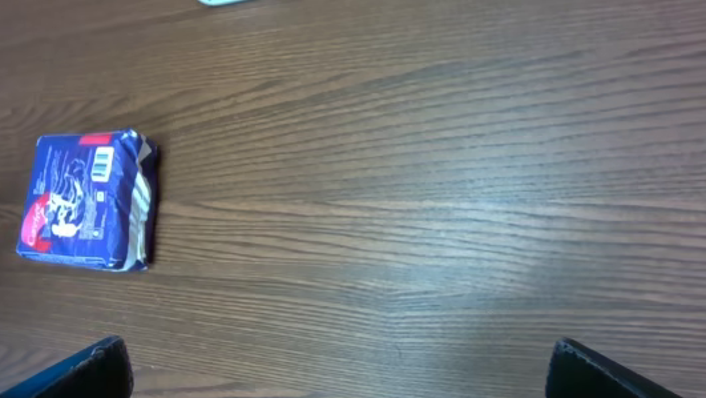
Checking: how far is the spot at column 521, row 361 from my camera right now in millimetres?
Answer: approximately 322 millimeters
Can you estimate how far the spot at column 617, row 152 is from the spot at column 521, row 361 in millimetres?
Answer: approximately 171 millimeters
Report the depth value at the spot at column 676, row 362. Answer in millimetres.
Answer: approximately 296 millimeters
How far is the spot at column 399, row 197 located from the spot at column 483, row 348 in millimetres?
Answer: approximately 135 millimeters
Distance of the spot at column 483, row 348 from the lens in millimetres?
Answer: approximately 330 millimeters
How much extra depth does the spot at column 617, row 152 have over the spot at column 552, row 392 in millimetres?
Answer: approximately 233 millimeters
